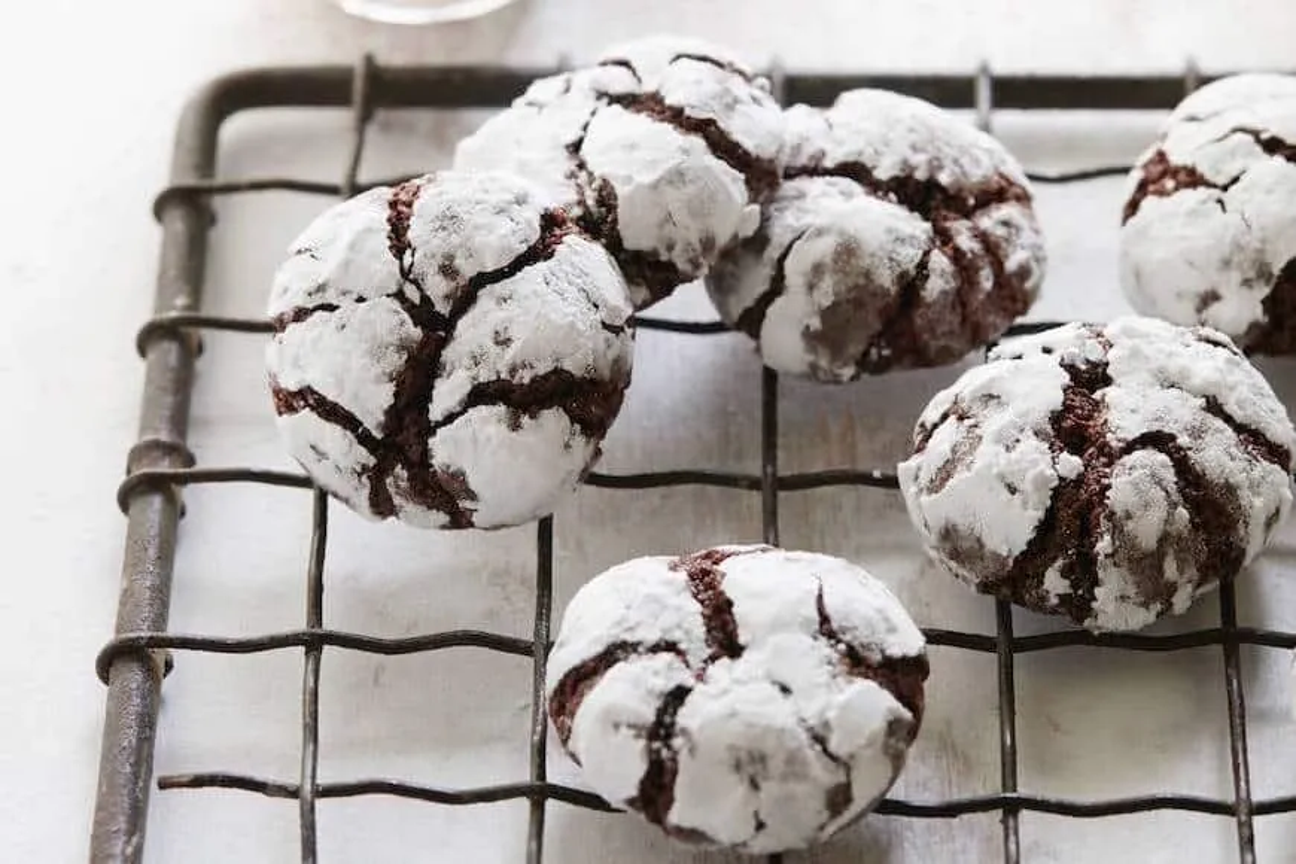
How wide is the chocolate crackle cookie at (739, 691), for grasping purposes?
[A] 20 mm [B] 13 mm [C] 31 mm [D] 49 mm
D
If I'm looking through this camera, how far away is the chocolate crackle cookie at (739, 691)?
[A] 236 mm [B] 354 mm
B
